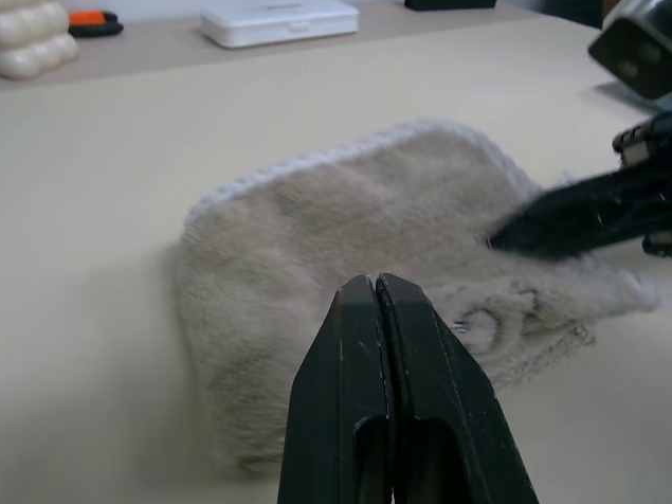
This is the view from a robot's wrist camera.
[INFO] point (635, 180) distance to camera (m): 0.161
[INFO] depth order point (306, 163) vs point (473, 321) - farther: point (306, 163)
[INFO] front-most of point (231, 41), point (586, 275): point (586, 275)
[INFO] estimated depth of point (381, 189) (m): 0.183
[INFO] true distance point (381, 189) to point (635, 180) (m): 0.099
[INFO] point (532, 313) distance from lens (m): 0.147
